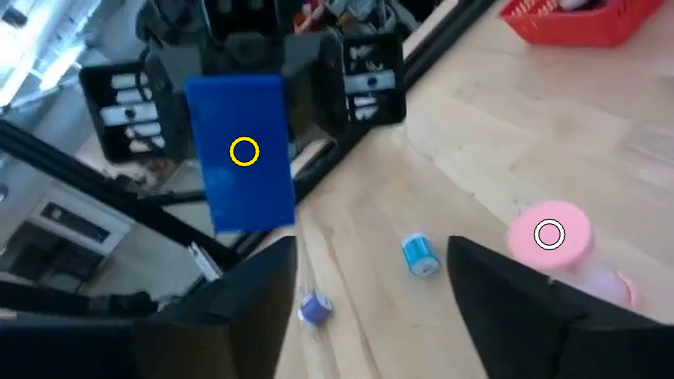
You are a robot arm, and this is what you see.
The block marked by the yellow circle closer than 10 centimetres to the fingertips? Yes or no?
yes
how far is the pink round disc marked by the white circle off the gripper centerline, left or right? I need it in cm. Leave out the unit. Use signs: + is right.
10.9
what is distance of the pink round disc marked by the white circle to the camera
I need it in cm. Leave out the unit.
19.3
